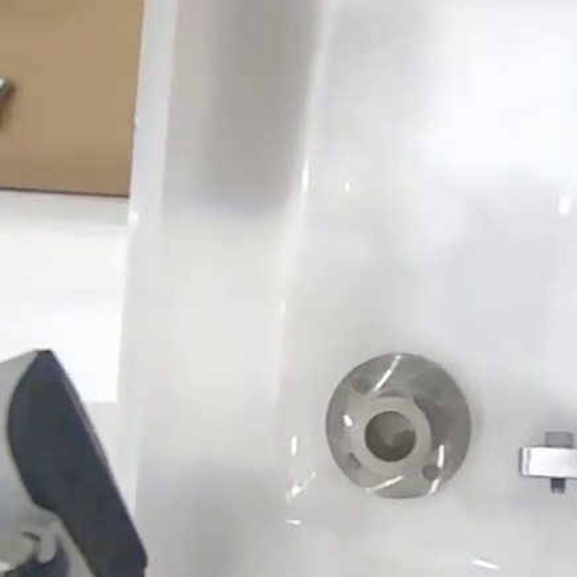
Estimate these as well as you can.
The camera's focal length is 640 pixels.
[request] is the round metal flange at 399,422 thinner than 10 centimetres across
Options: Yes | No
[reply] Yes
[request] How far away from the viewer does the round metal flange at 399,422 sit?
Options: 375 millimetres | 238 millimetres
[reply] 238 millimetres
